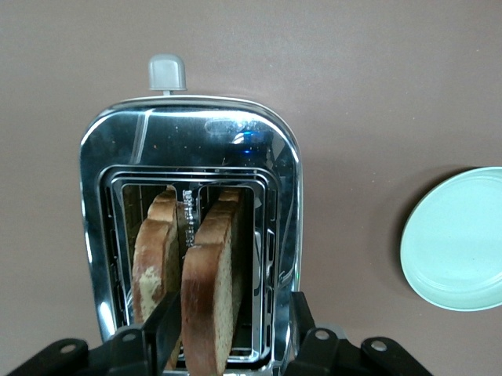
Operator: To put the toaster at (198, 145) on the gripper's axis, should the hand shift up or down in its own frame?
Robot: up
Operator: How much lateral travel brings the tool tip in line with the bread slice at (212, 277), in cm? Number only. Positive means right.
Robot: -1.3
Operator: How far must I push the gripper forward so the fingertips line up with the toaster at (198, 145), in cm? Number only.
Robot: 3.2
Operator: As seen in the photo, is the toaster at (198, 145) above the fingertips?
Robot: Yes
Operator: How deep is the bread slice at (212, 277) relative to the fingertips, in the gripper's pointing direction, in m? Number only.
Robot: 0.006
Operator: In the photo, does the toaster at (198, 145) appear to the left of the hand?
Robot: Yes
